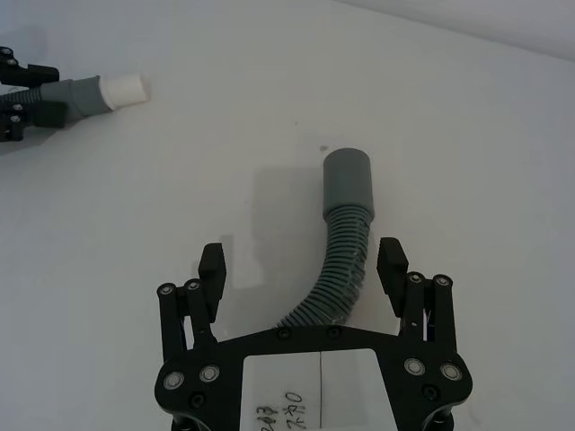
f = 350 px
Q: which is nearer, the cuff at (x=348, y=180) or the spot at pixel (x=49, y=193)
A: The cuff at (x=348, y=180) sits closer.
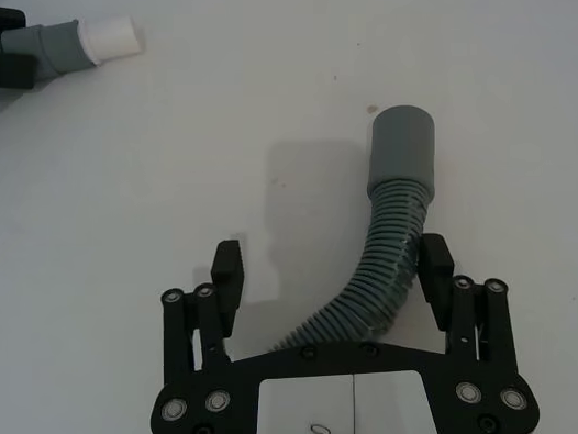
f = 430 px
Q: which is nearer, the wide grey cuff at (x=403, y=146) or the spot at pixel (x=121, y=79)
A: The wide grey cuff at (x=403, y=146) sits closer.
